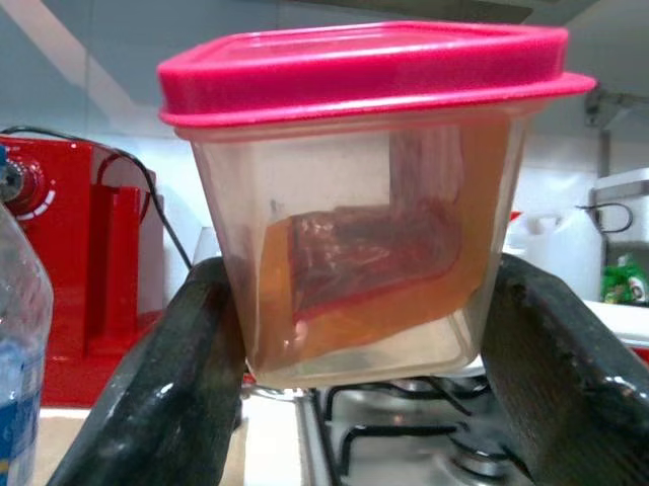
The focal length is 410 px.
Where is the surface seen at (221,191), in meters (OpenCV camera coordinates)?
(-0.016, -0.007, 0.064)

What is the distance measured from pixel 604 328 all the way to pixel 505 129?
3.4cm

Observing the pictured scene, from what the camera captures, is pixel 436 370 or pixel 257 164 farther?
pixel 436 370

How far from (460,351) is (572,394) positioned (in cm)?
2.9

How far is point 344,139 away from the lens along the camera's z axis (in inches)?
2.42

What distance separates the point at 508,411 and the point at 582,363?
0.022 meters

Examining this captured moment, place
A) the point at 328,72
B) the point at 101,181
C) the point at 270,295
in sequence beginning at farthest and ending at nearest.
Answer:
the point at 101,181 > the point at 270,295 > the point at 328,72

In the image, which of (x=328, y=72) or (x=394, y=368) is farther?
(x=394, y=368)

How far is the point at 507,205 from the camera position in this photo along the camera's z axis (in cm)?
6.8

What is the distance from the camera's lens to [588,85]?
0.058 meters

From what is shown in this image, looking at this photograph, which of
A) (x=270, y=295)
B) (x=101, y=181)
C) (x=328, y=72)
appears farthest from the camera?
(x=101, y=181)

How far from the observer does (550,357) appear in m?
0.063

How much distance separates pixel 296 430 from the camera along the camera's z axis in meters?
0.418

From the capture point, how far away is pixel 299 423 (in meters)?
0.435

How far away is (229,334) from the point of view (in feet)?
0.242

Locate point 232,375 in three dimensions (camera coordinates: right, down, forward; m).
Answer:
(-0.017, 0.026, 0.077)

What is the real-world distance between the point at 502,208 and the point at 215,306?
51mm

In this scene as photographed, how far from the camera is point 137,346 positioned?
0.061 metres

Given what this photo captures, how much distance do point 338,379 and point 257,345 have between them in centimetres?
2.1

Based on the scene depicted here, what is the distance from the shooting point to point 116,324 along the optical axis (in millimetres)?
440

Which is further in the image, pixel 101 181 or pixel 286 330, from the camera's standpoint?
pixel 101 181

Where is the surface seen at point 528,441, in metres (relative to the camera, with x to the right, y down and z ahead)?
(0.033, 0.034, 0.067)
